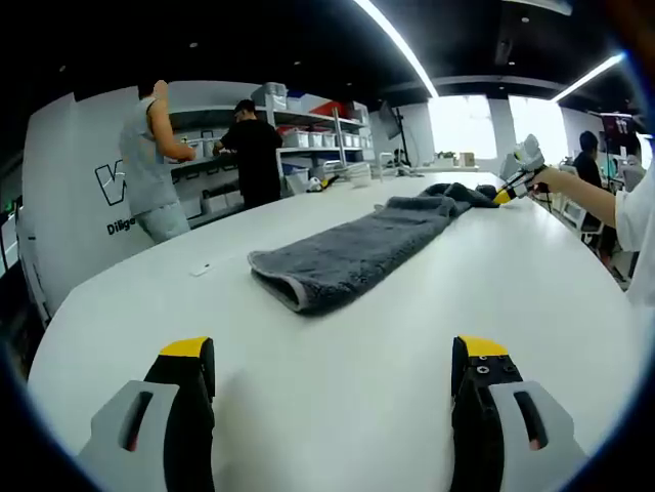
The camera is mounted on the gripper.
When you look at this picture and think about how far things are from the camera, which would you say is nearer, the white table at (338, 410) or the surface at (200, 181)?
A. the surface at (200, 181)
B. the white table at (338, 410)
B

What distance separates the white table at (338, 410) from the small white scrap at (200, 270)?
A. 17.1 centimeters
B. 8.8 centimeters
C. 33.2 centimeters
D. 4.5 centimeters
C

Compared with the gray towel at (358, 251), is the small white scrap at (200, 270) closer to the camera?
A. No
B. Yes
A

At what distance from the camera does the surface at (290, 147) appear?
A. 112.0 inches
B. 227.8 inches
A

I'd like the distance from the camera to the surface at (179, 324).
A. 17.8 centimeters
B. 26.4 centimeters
A

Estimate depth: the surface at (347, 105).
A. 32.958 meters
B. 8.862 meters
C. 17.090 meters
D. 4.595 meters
D

